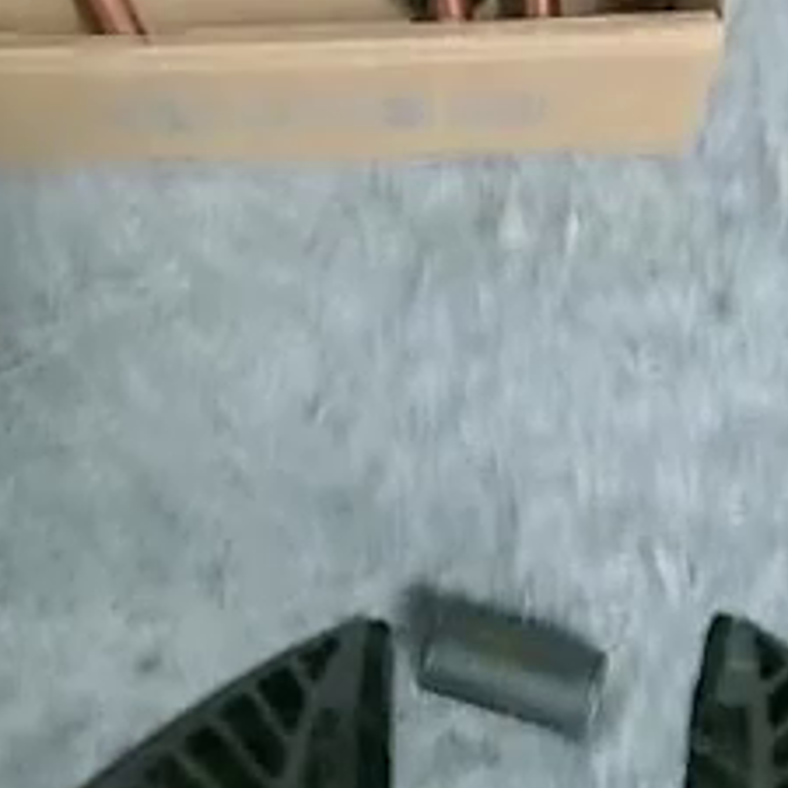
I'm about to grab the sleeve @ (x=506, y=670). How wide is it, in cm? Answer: Roughly 1.9 cm.
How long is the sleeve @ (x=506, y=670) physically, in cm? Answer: 4.2 cm end to end.
